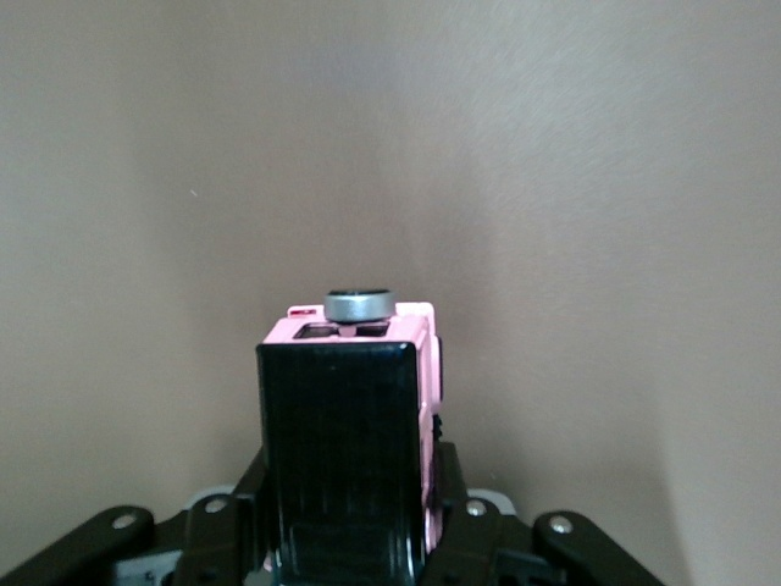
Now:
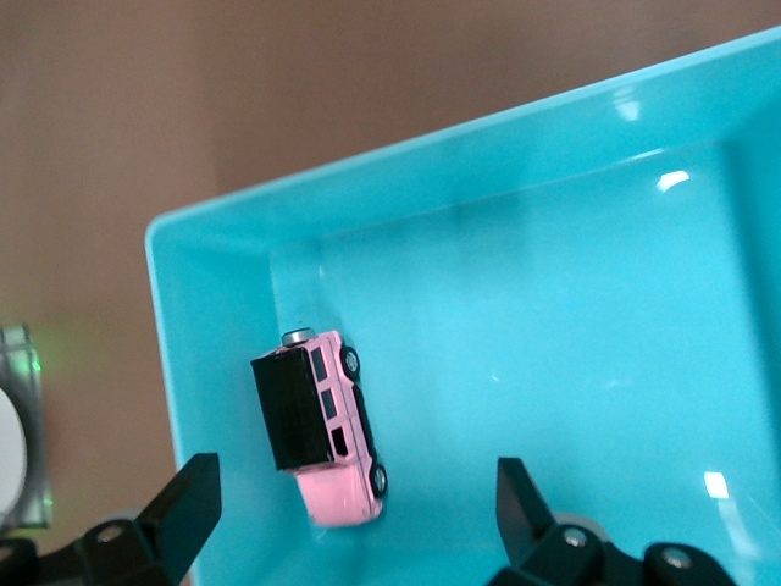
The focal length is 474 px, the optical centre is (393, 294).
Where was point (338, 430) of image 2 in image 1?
out of view
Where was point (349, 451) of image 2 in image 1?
out of view
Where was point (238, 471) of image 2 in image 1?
out of view
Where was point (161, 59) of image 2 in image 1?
out of view
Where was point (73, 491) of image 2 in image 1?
out of view
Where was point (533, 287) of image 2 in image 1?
out of view
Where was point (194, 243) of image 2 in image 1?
out of view
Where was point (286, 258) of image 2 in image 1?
out of view
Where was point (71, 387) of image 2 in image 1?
out of view
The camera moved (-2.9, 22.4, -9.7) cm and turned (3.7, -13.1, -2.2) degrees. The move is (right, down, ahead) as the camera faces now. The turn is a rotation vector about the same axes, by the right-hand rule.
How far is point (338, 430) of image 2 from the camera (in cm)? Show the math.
Match in image 1: out of view, so can't triangulate
Depth ~ 27.6 cm
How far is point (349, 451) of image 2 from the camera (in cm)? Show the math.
Match in image 1: out of view, so can't triangulate
Depth ~ 27.8 cm
